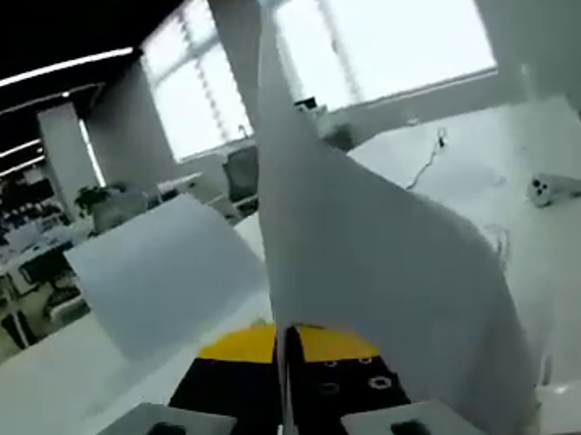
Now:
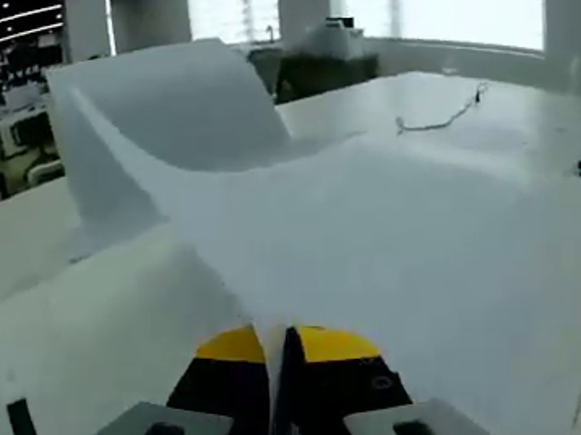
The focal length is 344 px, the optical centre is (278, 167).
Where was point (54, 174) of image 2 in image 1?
[78, 312]
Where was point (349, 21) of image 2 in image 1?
[311, 102]
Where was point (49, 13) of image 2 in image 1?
[30, 149]
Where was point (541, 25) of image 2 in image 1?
[486, 43]
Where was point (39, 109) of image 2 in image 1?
[44, 248]
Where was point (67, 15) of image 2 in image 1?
[47, 148]
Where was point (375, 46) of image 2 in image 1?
[342, 117]
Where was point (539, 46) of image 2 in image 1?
[491, 63]
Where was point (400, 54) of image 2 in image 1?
[366, 118]
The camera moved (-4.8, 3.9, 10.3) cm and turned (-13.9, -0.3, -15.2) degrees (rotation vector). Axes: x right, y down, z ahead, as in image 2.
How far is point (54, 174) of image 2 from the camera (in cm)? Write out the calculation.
In image 1: (78, 312)
Lens distortion: too large to triangulate
Estimated depth ≈ 116.4 cm
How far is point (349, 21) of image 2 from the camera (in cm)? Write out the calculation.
In image 1: (311, 102)
Lens distortion: too large to triangulate
Estimated depth ≈ 232.3 cm
